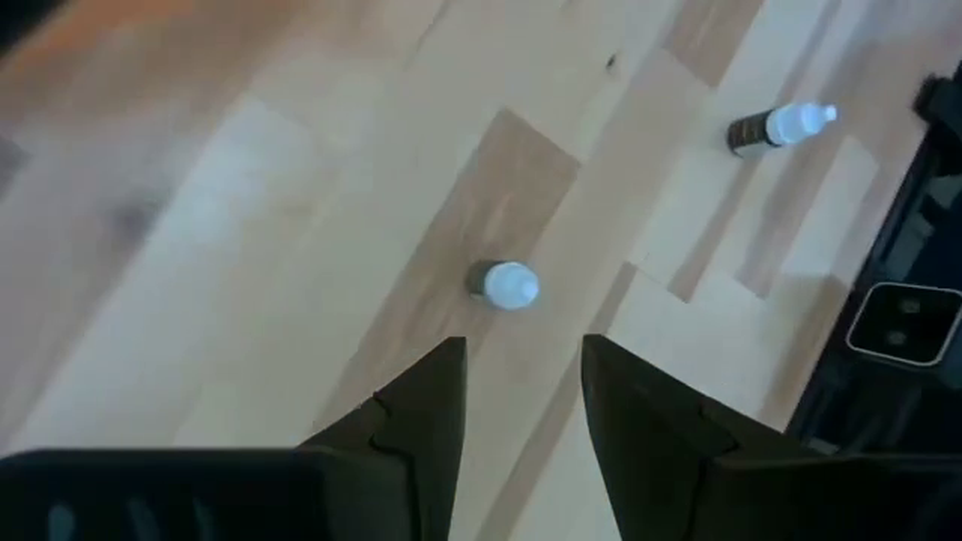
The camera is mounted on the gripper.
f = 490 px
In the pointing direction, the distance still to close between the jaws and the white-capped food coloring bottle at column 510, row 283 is 7.4 cm.
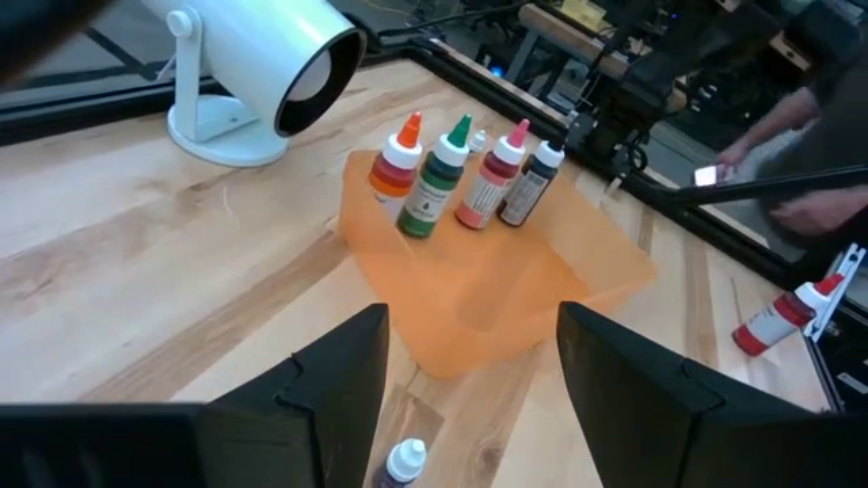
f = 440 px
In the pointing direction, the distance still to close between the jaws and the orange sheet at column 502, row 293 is 27.2 cm.
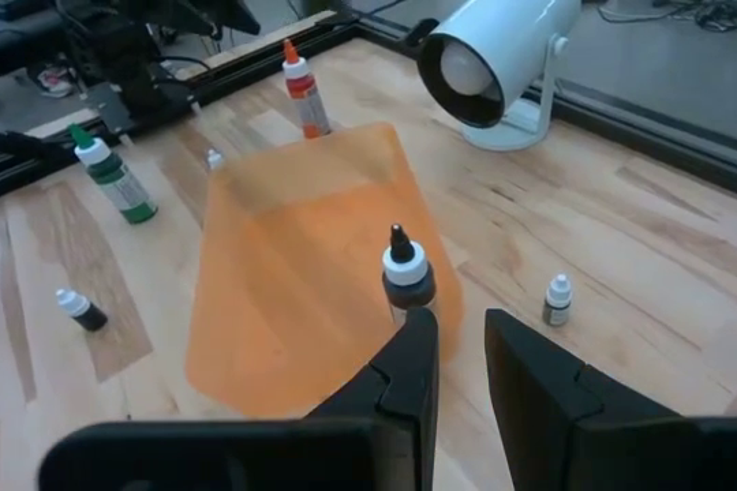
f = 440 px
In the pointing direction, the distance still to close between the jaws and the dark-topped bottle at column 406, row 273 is 16.0 cm.
